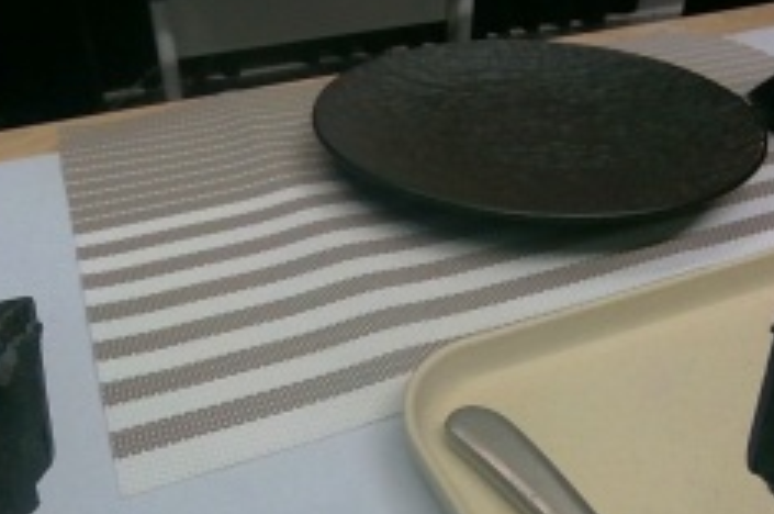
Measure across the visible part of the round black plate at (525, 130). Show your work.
Real size ≈ 20.1 cm
Opposite edges: (314, 113), (764, 145)
Size in the image = √((764 − 314)² + (145 − 113)²) = 451 px
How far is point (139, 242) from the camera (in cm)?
30.3
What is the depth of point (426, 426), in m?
0.206
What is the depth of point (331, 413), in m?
0.220
